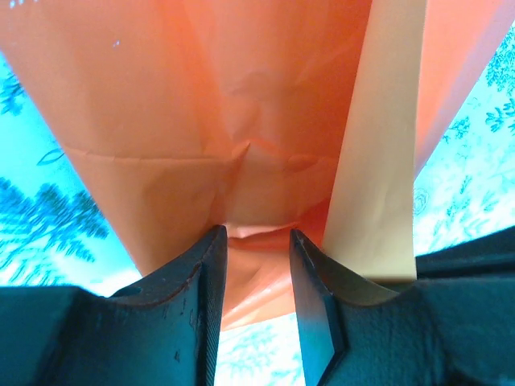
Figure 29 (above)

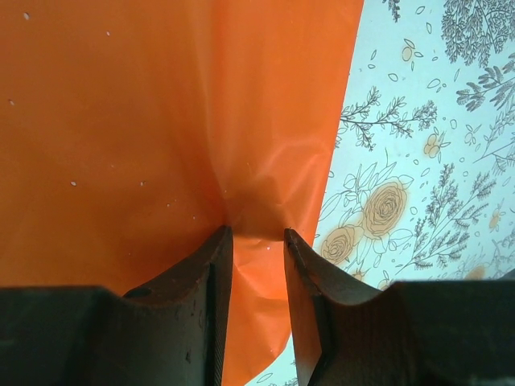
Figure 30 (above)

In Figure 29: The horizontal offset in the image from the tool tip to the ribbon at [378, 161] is 49 mm right.
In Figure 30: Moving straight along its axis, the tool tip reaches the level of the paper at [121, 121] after 10 mm.
